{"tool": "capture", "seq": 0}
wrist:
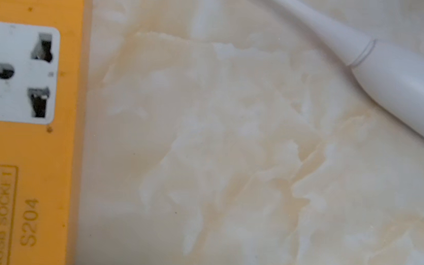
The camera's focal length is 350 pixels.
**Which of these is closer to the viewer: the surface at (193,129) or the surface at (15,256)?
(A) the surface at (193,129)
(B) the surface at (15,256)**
B

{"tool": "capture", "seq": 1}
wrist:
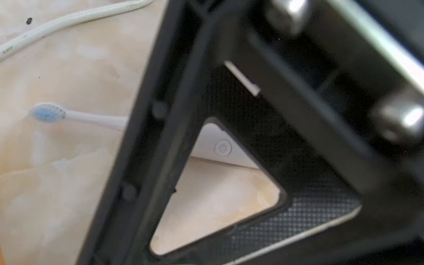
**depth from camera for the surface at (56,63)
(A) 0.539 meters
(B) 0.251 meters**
B

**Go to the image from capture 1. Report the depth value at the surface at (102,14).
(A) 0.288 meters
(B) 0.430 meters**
A

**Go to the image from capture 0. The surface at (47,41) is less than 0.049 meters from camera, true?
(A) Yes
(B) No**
B

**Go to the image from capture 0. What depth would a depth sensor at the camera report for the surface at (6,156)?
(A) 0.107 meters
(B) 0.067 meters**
A

